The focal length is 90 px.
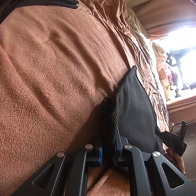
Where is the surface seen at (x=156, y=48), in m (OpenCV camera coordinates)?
(0.927, -0.854, 1.141)

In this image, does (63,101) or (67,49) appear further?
(67,49)

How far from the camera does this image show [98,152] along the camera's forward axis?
0.228 feet

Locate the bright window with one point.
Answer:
(194, 63)

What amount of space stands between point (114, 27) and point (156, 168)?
22.76 inches

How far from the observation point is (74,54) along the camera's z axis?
0.125 meters

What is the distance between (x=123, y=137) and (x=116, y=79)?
137mm

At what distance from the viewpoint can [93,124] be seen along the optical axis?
11.7cm

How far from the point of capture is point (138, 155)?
0.056 metres

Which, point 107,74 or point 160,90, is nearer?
point 107,74

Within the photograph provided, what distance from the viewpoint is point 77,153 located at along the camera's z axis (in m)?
0.066

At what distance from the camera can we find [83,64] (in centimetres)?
13.4

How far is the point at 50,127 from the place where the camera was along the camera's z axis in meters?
0.076

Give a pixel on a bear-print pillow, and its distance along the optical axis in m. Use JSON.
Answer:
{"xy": [163, 75], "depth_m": 1.304}

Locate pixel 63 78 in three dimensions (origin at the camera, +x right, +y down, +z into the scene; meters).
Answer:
(-0.041, -0.023, 0.103)

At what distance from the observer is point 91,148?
0.072m

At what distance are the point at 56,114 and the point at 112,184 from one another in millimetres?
124

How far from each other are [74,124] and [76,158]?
0.138 ft

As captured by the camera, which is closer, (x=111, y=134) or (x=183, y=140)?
(x=111, y=134)
